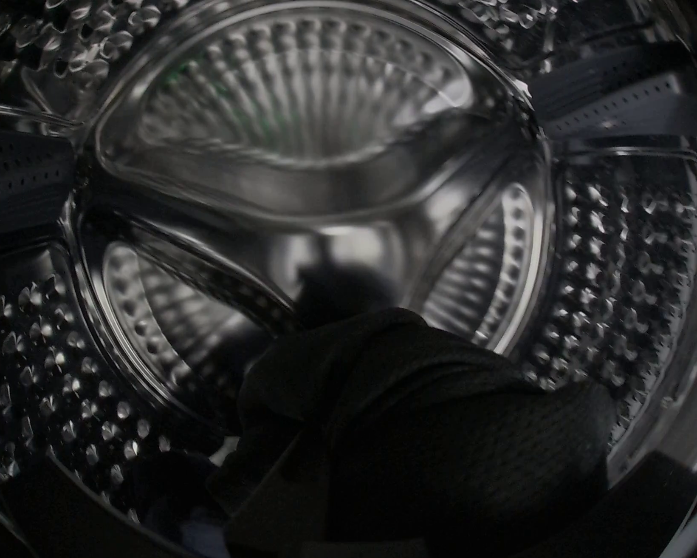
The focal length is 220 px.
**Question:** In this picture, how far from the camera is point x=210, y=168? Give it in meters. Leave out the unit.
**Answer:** 0.125

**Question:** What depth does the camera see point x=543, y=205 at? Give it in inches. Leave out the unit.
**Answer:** 7.8

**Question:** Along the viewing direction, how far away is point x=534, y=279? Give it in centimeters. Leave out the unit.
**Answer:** 21.6

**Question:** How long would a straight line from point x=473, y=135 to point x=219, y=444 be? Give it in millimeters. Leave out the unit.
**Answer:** 378

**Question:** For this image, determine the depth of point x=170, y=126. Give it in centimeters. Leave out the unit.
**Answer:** 11.6

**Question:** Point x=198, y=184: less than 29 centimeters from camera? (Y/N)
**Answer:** Y

